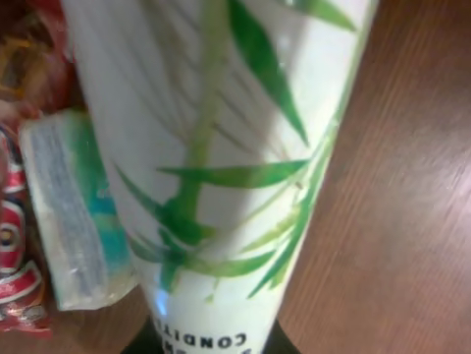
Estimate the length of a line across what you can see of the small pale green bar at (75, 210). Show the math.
True span ≈ 7.6 cm
Edges: (51, 115), (101, 307)
Span in the image = √((101 − 51)² + (307 − 115)²) = 198 px
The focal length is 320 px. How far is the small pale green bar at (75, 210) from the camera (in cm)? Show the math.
Distance from the camera = focal length × true span / span in the image = 320 × 7.6 / 198 = 12.3 cm
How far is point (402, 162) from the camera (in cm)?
15.3
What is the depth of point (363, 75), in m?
0.152
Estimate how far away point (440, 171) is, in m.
0.152
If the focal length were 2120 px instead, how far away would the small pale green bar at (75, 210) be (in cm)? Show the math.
Distance from the camera = focal length × true span / span in the image = 2120 × 7.6 / 198 = 81.4 cm
